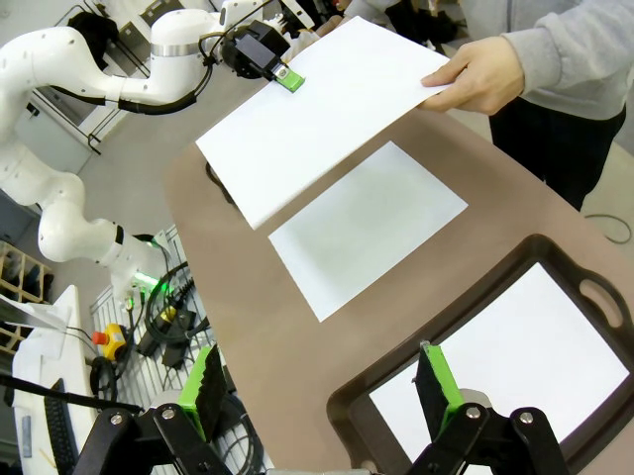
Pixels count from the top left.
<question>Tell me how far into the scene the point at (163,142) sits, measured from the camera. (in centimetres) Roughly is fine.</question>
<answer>~287 cm.</answer>
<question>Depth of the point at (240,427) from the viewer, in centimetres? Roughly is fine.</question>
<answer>~66 cm.</answer>
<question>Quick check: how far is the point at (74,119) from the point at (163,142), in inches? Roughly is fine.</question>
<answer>~70 in.</answer>
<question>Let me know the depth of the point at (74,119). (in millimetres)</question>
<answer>~3396 mm.</answer>
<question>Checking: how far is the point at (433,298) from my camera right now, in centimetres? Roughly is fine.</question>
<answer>~49 cm.</answer>
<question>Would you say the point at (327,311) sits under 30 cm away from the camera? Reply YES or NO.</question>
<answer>NO.</answer>
